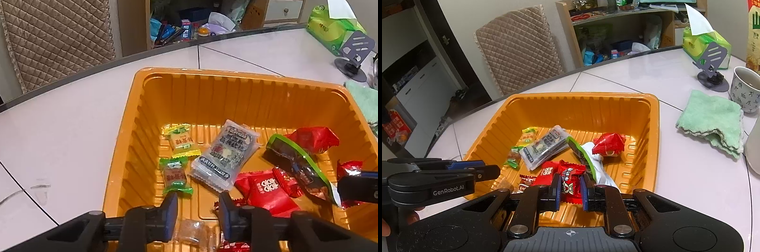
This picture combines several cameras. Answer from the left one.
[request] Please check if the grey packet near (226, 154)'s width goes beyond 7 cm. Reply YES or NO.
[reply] NO
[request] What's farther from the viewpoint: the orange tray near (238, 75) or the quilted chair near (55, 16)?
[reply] quilted chair
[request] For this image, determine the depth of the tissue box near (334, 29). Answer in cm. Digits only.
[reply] 46.5
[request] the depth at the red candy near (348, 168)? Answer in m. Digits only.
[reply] 0.159
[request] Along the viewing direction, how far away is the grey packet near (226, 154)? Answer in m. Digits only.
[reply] 0.246
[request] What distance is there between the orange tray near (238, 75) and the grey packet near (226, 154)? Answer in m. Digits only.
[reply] 0.092
